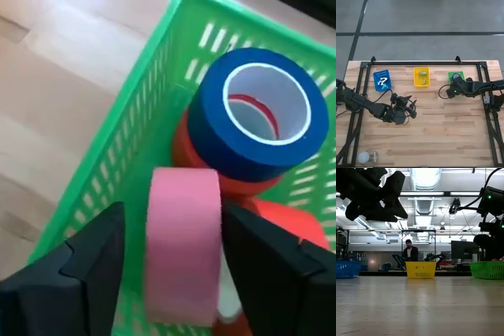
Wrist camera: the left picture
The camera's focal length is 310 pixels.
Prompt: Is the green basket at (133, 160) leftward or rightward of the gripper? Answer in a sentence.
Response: From the hand's current position, the green basket at (133, 160) is to the left.

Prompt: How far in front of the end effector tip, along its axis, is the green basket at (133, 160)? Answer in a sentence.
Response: The along-axis distance from the fingertips to the green basket at (133, 160) works out to 6.1 cm.

